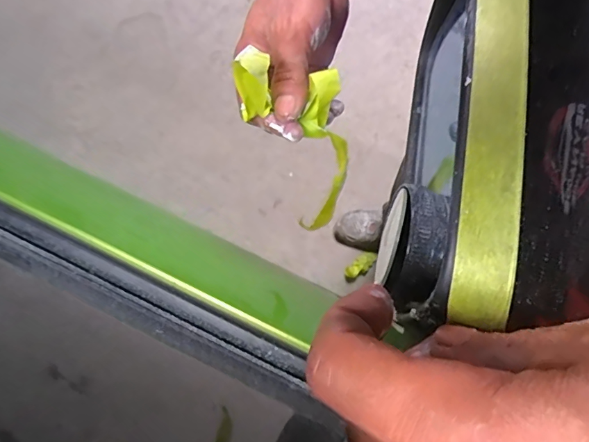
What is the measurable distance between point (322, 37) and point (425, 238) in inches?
7.51

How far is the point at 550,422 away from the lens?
0.084m

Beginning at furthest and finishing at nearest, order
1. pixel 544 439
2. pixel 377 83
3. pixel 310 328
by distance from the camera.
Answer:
pixel 377 83
pixel 310 328
pixel 544 439

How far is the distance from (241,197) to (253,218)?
0.265 feet

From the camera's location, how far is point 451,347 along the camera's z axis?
0.474ft

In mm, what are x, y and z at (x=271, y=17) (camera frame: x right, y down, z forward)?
(-16, -143, 316)

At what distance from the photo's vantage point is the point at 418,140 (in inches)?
11.16

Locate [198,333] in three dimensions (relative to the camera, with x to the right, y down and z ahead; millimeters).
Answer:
(-61, 71, 285)

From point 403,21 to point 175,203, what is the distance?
3.034 feet

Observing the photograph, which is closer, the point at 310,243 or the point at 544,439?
the point at 544,439

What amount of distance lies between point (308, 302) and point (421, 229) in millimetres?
262

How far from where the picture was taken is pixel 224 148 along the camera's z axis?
55.36 inches

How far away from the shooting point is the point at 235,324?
289 millimetres

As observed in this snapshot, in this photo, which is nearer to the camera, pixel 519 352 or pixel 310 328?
pixel 519 352

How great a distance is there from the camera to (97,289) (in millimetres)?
286

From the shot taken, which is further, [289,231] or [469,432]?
[289,231]

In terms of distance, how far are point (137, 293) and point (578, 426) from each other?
259 mm

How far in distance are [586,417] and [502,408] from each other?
1.4 centimetres

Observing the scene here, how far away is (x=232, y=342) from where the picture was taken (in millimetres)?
283

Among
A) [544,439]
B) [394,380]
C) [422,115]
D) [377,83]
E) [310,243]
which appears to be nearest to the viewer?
[544,439]

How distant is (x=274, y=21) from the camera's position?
313mm

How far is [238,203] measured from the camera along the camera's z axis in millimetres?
1330

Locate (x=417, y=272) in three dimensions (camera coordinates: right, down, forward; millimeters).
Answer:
(54, 23, 199)
